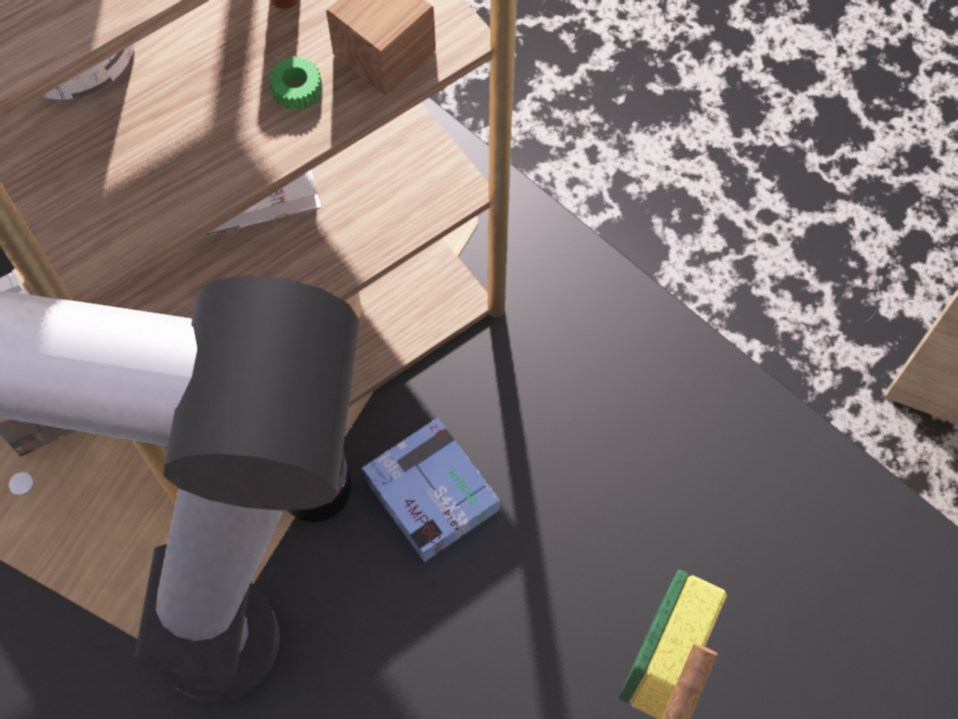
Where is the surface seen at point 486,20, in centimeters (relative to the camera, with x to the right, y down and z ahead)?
(1.2, -56.9, 235.4)

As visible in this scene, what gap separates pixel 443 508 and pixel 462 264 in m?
0.231

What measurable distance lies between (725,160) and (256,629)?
1.393 metres

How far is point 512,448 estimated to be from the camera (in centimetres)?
118.5

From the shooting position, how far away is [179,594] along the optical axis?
87.4cm

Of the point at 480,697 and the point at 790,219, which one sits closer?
the point at 480,697

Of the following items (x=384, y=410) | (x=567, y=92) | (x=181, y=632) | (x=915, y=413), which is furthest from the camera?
(x=567, y=92)

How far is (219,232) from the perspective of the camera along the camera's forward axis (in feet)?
3.406

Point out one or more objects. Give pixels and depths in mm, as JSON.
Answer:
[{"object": "sponge", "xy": [672, 641], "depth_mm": 693}, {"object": "coin", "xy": [21, 483], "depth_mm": 1169}]

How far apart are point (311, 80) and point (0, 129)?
0.191m

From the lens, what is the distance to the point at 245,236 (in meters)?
1.038

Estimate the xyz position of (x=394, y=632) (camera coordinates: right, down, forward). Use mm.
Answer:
(-68, 218, 1123)

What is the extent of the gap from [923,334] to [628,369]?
3.482 ft

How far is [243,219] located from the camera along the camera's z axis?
1035mm

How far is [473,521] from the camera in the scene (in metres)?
1.141

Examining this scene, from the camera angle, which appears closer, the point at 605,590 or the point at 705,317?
the point at 605,590

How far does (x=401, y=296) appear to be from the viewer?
4.029ft

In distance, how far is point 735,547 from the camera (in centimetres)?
115.1
